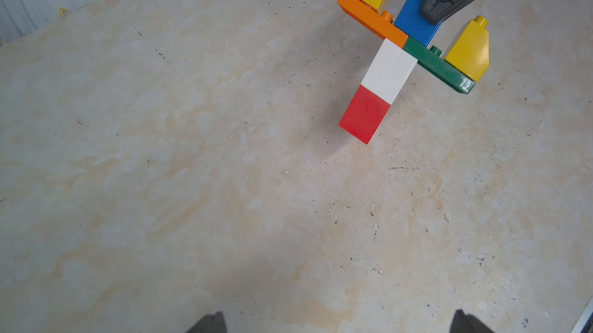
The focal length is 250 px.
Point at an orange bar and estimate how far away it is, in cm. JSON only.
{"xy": [379, 24], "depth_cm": 19.1}
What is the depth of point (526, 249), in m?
0.253
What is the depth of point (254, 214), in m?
0.257
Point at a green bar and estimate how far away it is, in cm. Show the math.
Position in the image: (433, 64)
Opposite edges: (408, 38), (469, 90)
Size in pixels = √((469 − 408)² + (90 − 38)²) = 80 px
Physical size ≈ 6.1 cm
Depth = focal length × physical size ÷ size in pixels = 250 × 6.1 ÷ 80 = 19.1 cm
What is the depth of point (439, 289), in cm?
23.8
